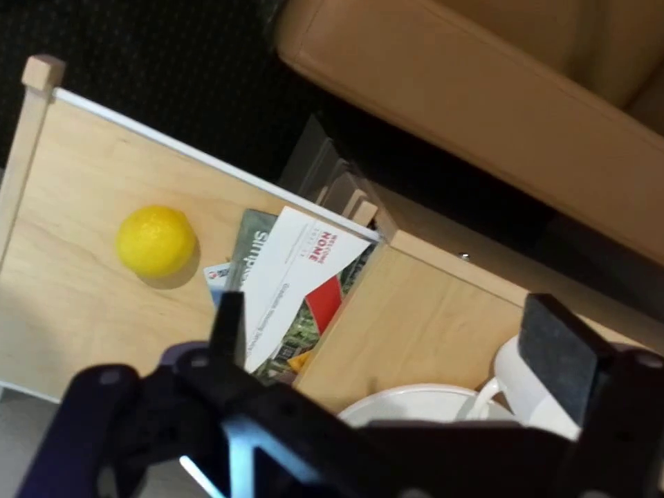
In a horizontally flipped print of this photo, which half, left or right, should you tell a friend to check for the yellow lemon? Right.
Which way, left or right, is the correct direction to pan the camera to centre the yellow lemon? Left.
